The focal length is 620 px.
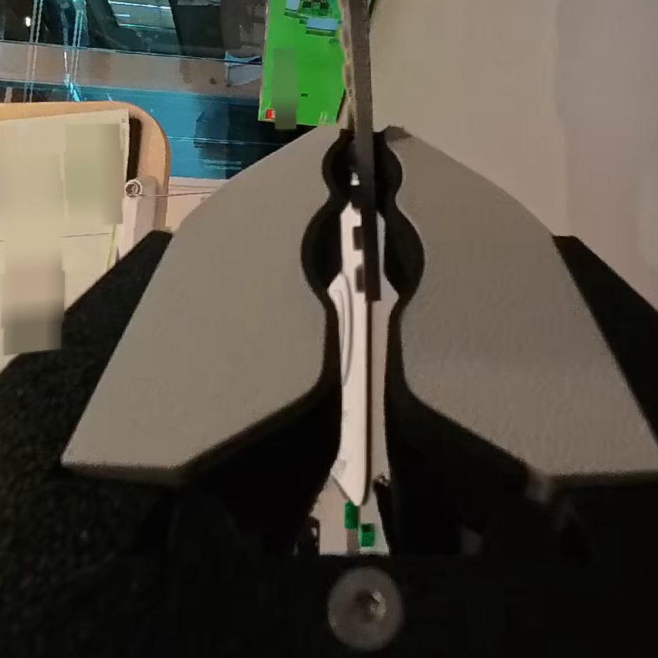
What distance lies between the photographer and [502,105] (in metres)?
0.20

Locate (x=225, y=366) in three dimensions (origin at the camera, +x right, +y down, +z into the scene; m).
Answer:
(-0.012, 0.003, 0.078)

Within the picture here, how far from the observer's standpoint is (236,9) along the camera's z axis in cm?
365.0

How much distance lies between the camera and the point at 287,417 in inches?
2.89

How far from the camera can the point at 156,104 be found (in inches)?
151.54

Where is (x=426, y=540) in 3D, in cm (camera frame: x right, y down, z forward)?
(3.3, 6.4, 22.5)

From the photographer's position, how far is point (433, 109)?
28.4cm

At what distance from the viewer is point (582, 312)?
83mm

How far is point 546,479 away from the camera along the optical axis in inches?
2.66

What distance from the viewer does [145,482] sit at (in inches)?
2.73

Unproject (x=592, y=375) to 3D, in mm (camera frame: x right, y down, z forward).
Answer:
(31, 4, 76)

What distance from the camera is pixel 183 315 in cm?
8.4
